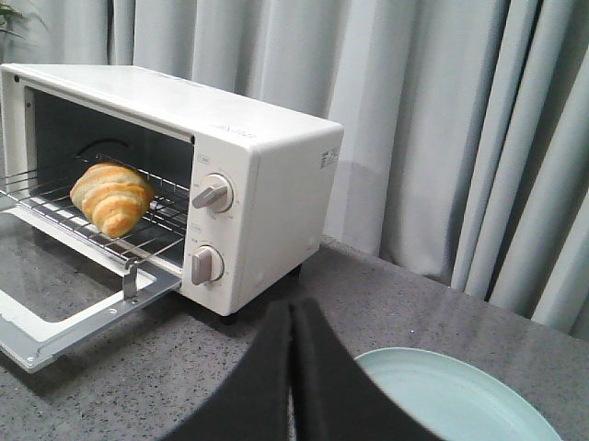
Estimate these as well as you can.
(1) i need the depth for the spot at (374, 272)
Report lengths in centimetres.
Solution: 65.3
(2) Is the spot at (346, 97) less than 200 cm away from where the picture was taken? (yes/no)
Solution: yes
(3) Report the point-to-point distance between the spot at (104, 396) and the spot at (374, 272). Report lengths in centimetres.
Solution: 39.5
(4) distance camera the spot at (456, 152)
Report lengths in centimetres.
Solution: 62.7
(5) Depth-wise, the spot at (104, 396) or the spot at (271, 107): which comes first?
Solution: spot at (104, 396)
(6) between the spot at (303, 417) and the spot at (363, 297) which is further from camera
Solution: spot at (363, 297)
